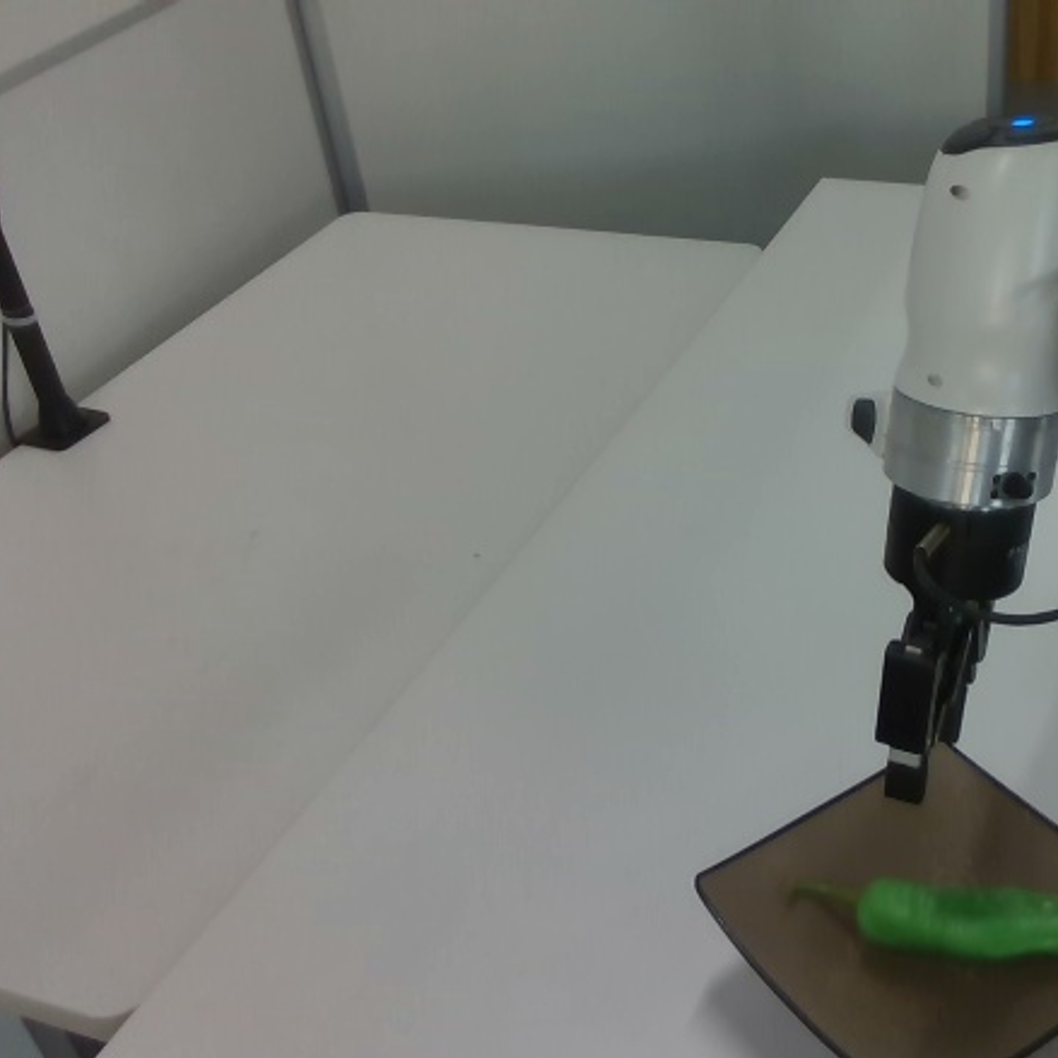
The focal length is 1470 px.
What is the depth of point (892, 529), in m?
0.76
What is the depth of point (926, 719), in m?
0.74
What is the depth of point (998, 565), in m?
0.74
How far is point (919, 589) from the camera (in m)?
0.75
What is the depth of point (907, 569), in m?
0.75
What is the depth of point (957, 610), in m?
0.76
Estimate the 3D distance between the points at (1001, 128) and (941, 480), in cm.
16.5
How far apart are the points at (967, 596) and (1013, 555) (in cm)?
3.1
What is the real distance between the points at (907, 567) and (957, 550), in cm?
3.0
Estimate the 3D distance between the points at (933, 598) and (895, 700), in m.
0.06
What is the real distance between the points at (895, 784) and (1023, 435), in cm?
20.3
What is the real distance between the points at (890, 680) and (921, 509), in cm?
8.8
